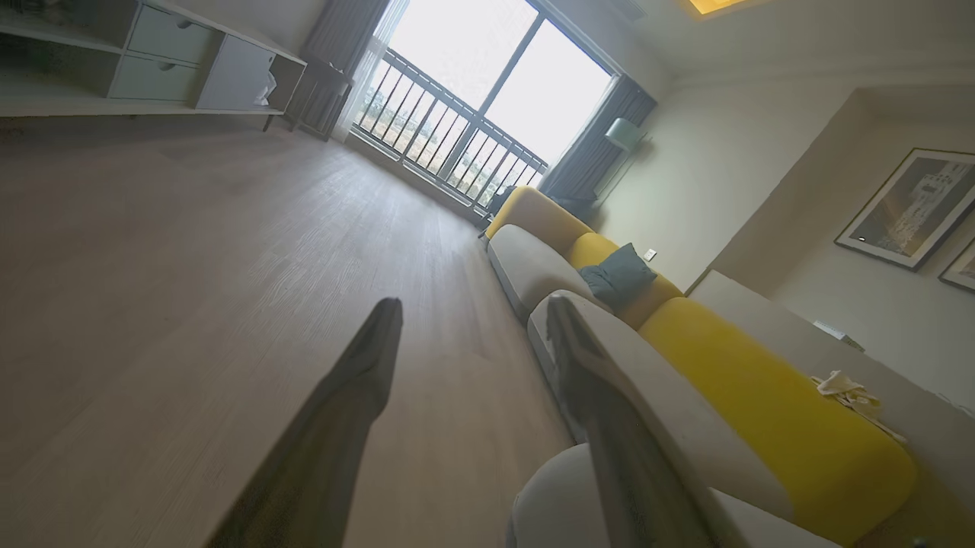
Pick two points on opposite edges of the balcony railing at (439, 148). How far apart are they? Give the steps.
True size ≈ 75.3 cm
Edges: (420, 175), (469, 106)
Size in pixels = √((469 - 420)² + (175 - 106)²) = 85 px
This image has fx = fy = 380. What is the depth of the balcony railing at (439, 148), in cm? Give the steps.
Distance = focal length · true size / size in pixels = 380 · 75.3 / 85 = 336.6 cm
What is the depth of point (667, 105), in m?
3.33
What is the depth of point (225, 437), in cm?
62.7
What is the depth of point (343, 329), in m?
1.07
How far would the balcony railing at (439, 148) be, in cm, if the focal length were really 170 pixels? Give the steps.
Distance = focal length · true size / size in pixels = 170 · 75.3 / 85 = 150.6 cm
